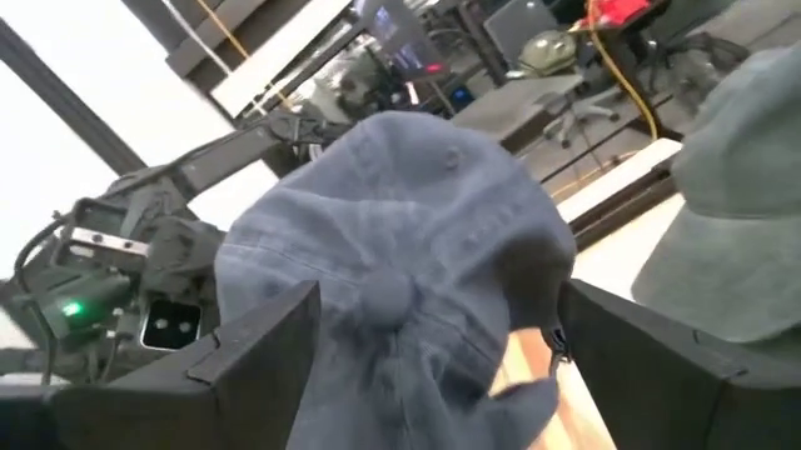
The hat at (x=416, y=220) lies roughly 0.029 m from the fingertips.
